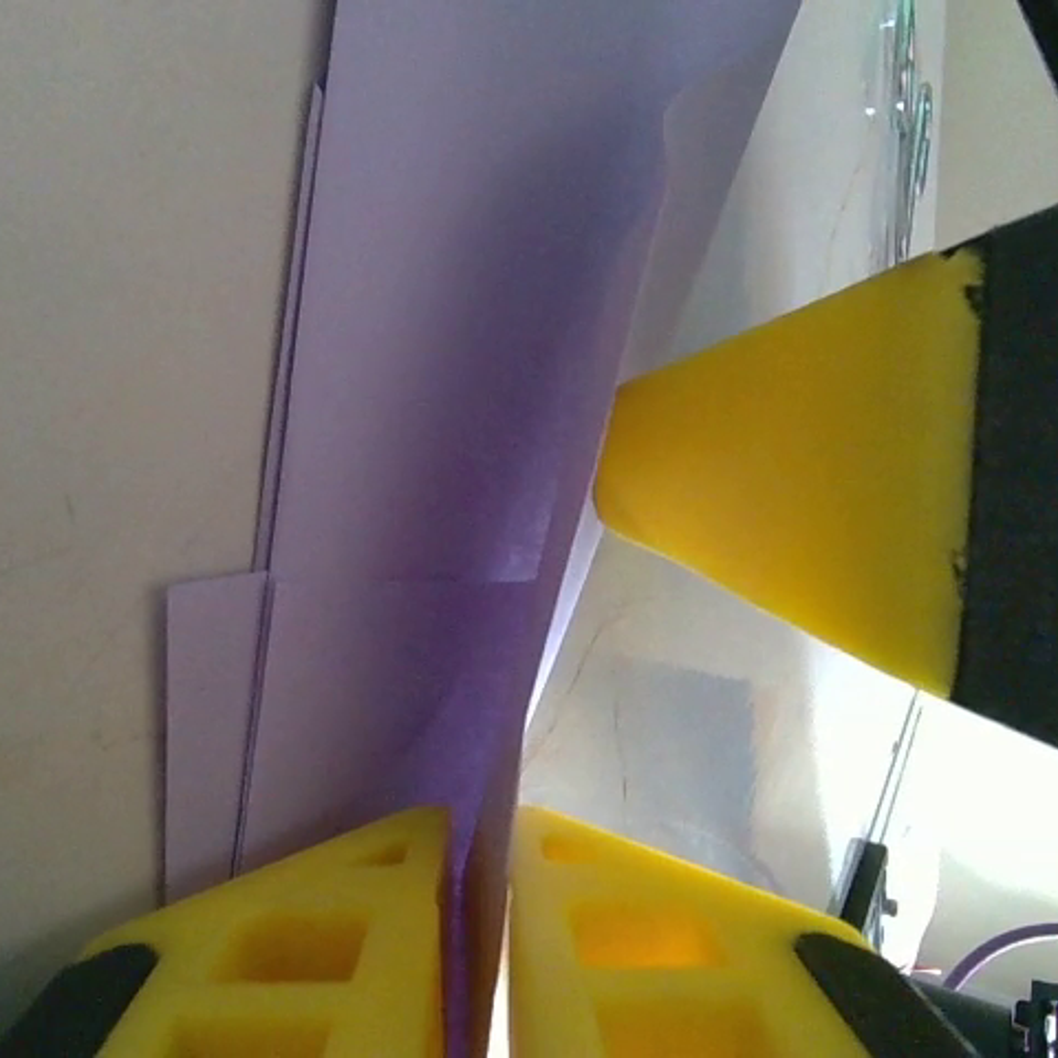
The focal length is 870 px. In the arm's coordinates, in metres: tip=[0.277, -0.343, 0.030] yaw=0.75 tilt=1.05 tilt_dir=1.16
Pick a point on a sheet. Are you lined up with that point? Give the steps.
Sheet: pixel (457, 331)
Going straight down, the gripper lands at: (472, 850)
Error right in the picture ≈ 0.012 m
Error up in the picture ≈ 0.057 m
Picture right, in the arm's axes = (cos(yaw), sin(yaw)) = (cos(0.75), sin(0.75)) = (0.732, 0.682)
Picture up, in the arm's axes = (-sin(yaw), cos(yaw)) = (-0.682, 0.732)
Move = error right * picture right + error up * picture up = 0.012 * (0.732, 0.682) + 0.057 * (-0.682, 0.732) = (-0.030, 0.050) m
New position = tip + move = (0.277, -0.343) + (-0.030, 0.050) = (0.247, -0.293) m
Distance to move = sqrt((-0.030)^2 + 0.050^2) = 0.058 m
Lined up (within 0.02 m)? 0.058 >= 0.02, so no
